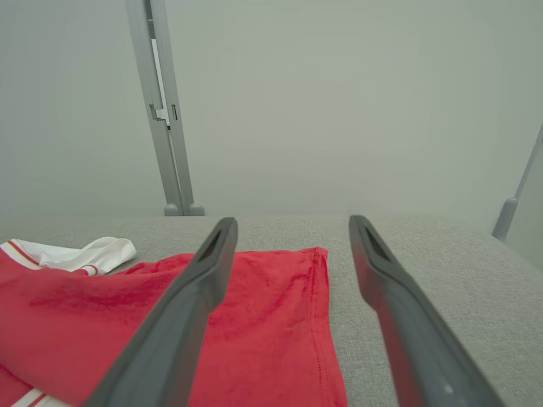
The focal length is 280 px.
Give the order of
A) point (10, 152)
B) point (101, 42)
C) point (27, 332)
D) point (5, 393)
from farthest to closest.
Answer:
point (10, 152)
point (101, 42)
point (27, 332)
point (5, 393)

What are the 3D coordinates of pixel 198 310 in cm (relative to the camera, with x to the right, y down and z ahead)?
(-1.9, 2.8, 7.4)

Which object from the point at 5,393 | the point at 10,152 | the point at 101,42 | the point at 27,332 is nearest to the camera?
the point at 5,393

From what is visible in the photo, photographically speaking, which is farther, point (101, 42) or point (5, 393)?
point (101, 42)

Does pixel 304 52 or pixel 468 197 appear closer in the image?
pixel 304 52

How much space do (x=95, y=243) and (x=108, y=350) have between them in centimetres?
18.6

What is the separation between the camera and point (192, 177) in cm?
75.2

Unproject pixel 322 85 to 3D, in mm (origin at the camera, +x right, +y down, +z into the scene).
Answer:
(122, -282, 657)

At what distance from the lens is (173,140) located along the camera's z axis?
2.325ft

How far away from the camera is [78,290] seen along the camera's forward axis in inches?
10.01

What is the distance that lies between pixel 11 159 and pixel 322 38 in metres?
0.833

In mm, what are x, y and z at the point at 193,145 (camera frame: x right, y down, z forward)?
(-197, -146, 715)

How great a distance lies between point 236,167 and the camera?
74.0cm

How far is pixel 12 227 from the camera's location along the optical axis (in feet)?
1.404

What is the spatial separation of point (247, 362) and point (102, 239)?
267mm

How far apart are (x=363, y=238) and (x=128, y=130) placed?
0.738m

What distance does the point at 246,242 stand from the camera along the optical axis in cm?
37.1

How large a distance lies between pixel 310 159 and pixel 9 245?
0.602 m

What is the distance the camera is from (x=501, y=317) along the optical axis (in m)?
0.257

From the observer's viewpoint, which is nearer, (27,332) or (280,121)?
(27,332)

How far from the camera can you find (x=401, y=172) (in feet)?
2.471

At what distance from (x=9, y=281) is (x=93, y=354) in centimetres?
14.2

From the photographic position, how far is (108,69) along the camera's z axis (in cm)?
63.6
